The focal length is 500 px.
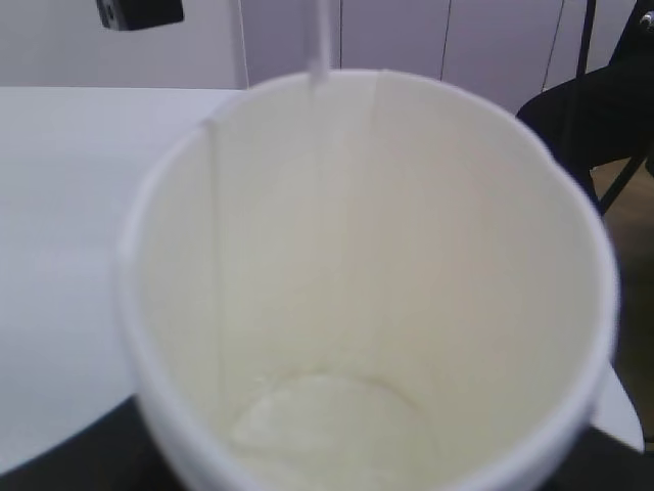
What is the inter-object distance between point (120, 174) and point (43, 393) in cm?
20.3

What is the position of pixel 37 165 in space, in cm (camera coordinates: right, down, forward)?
(-22.0, -4.8, 38.5)

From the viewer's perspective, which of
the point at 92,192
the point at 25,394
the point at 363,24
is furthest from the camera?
the point at 363,24

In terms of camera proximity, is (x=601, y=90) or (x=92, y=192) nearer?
(x=92, y=192)

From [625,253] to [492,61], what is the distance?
75.9cm

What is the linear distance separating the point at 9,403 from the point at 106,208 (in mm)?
161

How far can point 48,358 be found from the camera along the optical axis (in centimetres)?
23.3

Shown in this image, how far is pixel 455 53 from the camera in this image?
1.72 meters

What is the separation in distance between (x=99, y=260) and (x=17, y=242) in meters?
0.05

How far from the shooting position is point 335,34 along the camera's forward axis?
172.1cm

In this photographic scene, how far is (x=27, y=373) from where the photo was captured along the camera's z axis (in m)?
0.22

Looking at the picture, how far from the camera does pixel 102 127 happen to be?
17.56 inches

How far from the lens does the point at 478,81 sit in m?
1.77

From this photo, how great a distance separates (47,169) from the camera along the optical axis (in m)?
0.38

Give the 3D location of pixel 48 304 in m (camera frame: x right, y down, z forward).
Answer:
(-0.144, 0.039, 0.263)

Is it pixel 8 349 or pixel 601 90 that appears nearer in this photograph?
pixel 8 349

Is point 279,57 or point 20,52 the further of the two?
point 279,57

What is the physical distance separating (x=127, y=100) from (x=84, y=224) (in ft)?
0.69

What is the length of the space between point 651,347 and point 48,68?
142.4 cm

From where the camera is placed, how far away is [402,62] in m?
1.76

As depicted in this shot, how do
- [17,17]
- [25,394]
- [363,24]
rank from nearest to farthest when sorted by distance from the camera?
[25,394]
[17,17]
[363,24]

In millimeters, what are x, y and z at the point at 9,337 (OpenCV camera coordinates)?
(-150, 51, 240)

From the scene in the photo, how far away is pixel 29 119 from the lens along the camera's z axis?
1.487 feet
